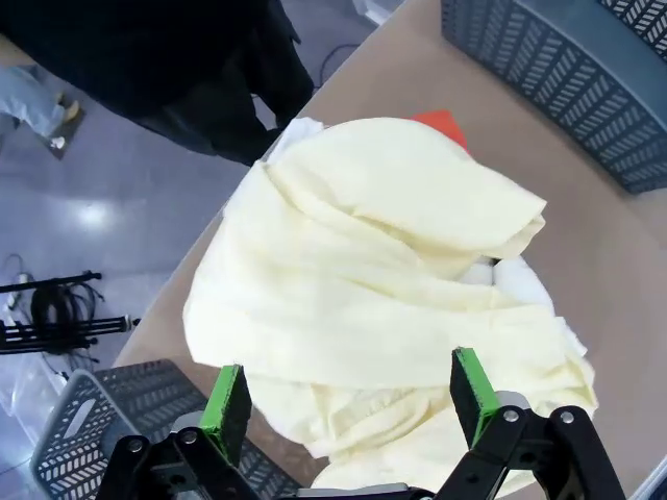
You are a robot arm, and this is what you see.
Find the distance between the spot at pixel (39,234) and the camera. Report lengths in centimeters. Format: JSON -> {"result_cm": 154}
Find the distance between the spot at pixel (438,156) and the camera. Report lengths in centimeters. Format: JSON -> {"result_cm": 20}
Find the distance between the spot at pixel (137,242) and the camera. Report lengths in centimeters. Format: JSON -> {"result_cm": 139}
